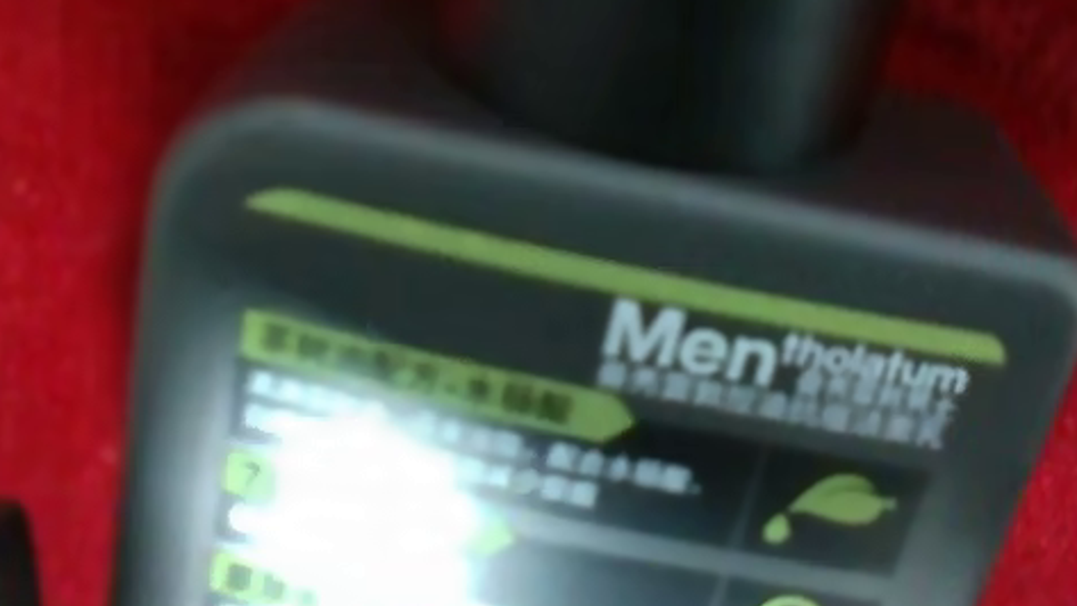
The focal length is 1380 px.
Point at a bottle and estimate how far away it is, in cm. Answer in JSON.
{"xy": [606, 358], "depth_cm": 9.2}
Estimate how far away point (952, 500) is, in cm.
9.6
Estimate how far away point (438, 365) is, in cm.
9.4
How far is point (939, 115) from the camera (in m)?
0.11
